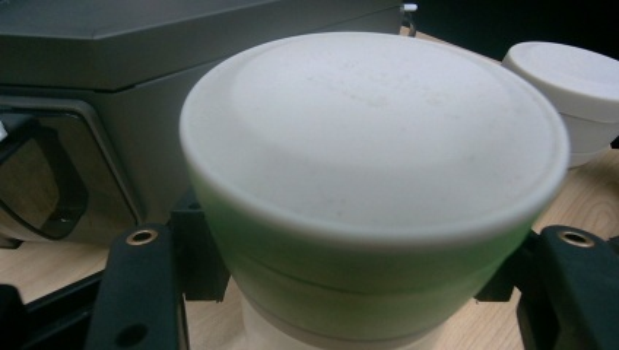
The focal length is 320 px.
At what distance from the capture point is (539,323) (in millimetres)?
68

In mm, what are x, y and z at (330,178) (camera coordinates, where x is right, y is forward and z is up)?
(3, 52, -1)

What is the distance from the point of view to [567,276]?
0.191ft

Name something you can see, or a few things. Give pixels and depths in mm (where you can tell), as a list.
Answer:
- dark grey angular box (94, 66)
- white lid (373, 131): 60 mm

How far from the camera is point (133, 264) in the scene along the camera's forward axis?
6.2 cm

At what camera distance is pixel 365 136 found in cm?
5.9

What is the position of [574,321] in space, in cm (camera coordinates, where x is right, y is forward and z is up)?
(4.5, 5.3, -2.5)

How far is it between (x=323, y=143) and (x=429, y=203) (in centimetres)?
2.1

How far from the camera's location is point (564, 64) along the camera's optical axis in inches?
9.14

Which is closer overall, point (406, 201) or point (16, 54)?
point (406, 201)

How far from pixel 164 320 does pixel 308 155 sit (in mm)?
36

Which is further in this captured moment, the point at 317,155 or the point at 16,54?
the point at 16,54

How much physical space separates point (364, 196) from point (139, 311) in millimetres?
42

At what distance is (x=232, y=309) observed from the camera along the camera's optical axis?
0.149m

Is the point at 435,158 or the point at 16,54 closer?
the point at 435,158

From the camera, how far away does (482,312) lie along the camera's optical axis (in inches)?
6.28

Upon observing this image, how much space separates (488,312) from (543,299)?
10.9 cm

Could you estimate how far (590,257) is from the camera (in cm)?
6.2
